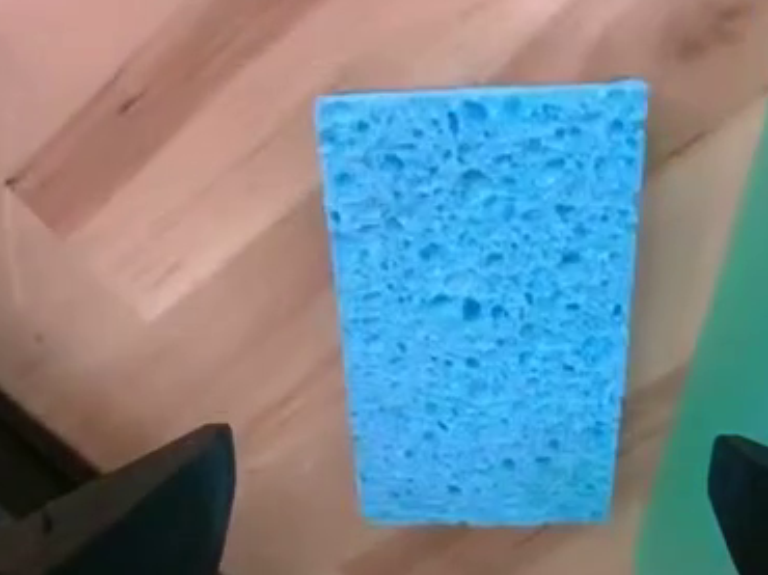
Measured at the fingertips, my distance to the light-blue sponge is 4 centimetres.
